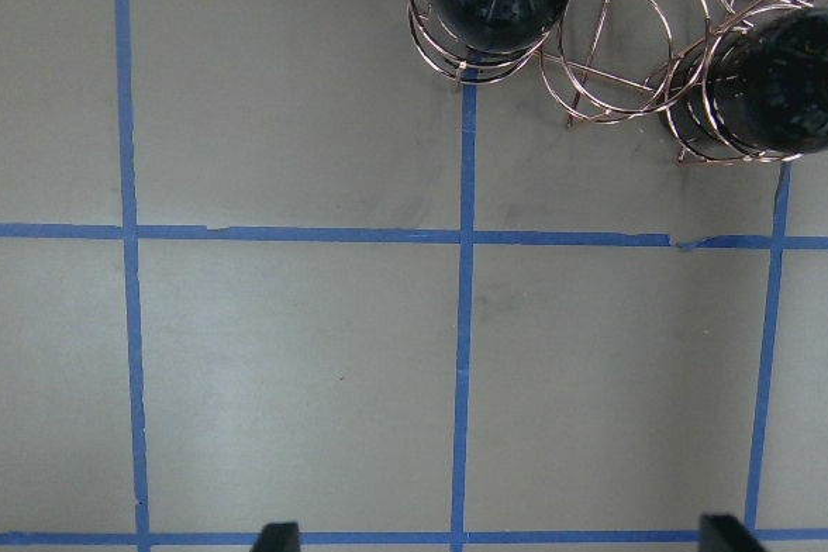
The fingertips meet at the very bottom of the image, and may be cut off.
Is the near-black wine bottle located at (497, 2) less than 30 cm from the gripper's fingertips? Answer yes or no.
Yes.

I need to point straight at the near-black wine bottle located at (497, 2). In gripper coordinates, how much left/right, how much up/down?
Right: 1.0 cm; up: 17.6 cm.

